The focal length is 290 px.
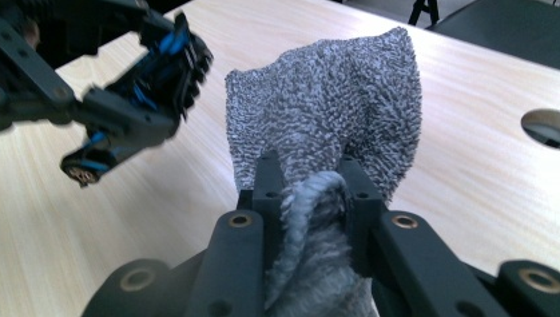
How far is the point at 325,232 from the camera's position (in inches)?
3.39

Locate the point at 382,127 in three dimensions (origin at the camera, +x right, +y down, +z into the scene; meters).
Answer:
(0.041, -0.012, 0.117)

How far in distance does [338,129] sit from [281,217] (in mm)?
41

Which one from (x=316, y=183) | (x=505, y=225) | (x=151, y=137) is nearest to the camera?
(x=316, y=183)

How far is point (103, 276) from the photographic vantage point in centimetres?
22.9

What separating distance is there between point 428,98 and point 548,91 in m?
0.110

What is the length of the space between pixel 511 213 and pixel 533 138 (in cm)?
8.5

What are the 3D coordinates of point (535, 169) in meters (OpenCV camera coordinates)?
(0.207, 0.009, 0.234)

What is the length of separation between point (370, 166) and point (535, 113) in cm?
25.6

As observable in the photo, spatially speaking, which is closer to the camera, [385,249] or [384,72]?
[385,249]

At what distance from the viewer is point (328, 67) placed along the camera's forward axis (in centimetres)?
12.9

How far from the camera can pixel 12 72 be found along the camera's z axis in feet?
0.405

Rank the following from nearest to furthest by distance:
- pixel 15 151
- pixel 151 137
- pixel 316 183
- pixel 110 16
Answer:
pixel 316 183 → pixel 151 137 → pixel 110 16 → pixel 15 151

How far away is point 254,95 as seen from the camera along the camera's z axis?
142 millimetres

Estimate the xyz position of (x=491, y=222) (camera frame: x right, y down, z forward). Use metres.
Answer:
(0.156, 0.047, 0.214)

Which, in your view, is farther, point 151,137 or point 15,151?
point 15,151

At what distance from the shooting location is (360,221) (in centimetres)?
7.8

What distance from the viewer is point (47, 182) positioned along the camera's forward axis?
30.0 centimetres

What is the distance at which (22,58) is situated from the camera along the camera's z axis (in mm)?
123

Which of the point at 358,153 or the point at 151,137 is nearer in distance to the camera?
the point at 358,153

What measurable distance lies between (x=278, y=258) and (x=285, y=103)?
65 millimetres

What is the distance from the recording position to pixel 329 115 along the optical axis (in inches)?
4.21

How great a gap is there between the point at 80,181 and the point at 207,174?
0.339 feet
